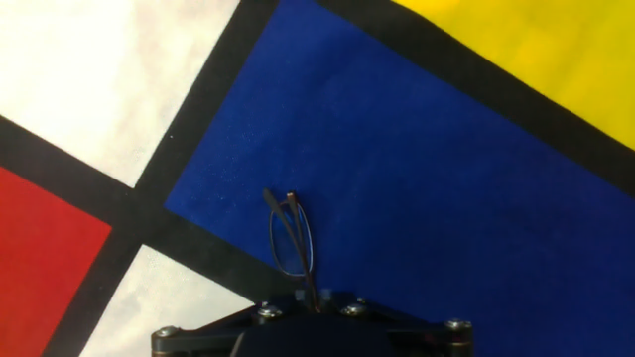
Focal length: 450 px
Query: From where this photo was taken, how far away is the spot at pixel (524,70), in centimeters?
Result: ~28.7 centimeters
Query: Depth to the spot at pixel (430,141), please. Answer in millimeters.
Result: ~287 millimeters
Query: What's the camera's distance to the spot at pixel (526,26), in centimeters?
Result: ~28.5 centimeters
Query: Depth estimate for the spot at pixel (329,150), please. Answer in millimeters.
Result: ~283 millimeters
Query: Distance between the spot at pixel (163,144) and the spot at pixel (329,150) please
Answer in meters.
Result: ~0.103 meters
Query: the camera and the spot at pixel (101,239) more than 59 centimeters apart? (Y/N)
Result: N
